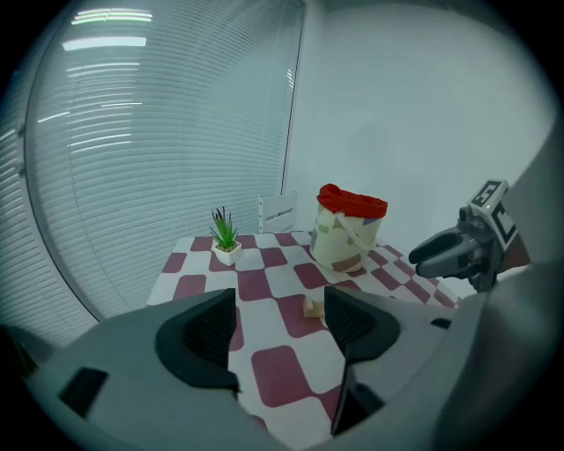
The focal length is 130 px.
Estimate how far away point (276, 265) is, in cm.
33.9
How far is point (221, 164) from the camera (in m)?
0.492
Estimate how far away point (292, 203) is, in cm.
90.2
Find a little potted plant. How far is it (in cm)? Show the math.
Location: (226, 247)
Edges: (214, 240), (236, 233)
Apparent size = √((236 - 214)² + (240 - 233)²) = 23 px
Real size ≈ 5.6 cm
Depth = focal length · real size / apparent size = 130 · 5.6 / 23 = 31.7 cm
